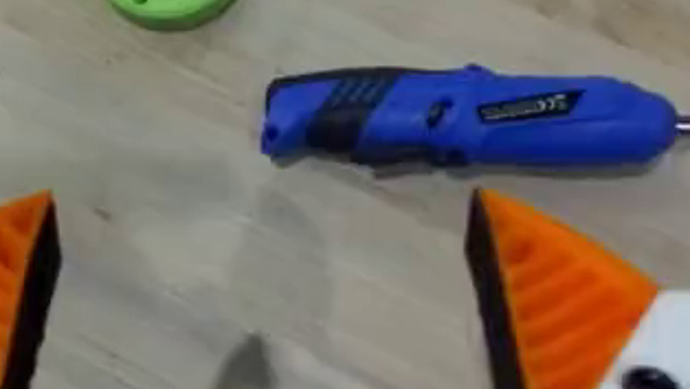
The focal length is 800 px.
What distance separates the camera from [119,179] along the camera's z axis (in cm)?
43.6

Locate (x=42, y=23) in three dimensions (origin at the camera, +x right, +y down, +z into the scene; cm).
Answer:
(-18.0, -10.3, 46.0)

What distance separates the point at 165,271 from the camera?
423 millimetres

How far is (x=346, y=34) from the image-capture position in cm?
46.0

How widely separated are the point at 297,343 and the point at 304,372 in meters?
0.01

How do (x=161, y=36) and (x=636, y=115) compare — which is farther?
(x=161, y=36)

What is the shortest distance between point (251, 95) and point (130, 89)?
0.07m

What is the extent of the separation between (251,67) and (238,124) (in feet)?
0.12

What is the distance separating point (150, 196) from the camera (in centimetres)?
43.3

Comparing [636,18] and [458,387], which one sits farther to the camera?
[636,18]

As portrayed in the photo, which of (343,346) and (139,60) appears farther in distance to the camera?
(139,60)

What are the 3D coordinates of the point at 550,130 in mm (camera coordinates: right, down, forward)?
(99, -31, 406)

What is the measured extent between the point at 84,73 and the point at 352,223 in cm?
17.8

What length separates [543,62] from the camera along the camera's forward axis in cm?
45.6

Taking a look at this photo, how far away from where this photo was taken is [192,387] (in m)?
0.41

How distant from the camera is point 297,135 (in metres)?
0.41

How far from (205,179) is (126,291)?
74mm

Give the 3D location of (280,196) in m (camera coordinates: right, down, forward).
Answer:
(-0.035, 0.001, 0.434)

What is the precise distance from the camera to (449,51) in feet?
1.50

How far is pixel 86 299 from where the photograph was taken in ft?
1.37

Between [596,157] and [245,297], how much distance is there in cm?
18.9
